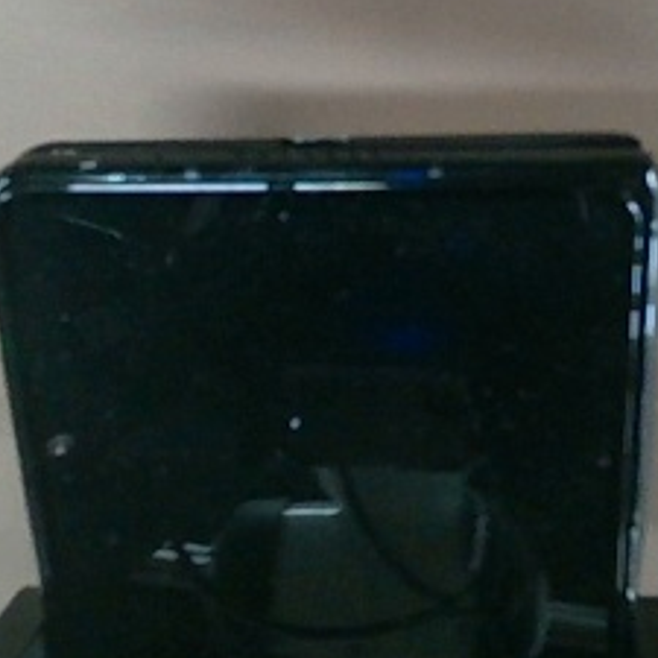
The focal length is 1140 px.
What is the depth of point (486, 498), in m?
0.124
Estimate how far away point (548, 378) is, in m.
0.119
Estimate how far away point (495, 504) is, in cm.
12.4
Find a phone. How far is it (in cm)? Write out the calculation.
Location: (326, 381)
Endpoints: (33, 529), (638, 529)
Size in the image = 638 - 33 = 605 px
Physical size ~ 6.8 cm
Depth = focal length * physical size / size in the image = 1140 * 6.8 / 605 = 12.8 cm
